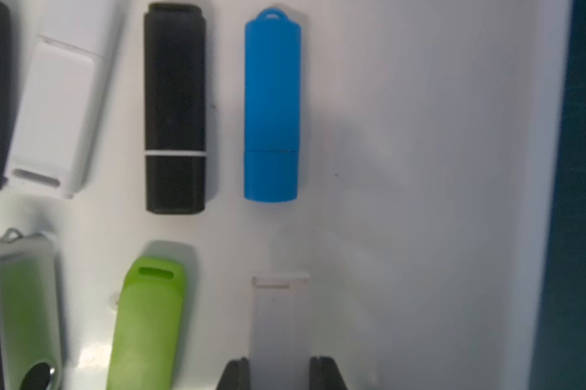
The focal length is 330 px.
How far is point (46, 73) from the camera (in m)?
0.096
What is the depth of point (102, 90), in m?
0.101
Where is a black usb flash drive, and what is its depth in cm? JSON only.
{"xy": [174, 22], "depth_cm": 9.6}
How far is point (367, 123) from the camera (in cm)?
11.1
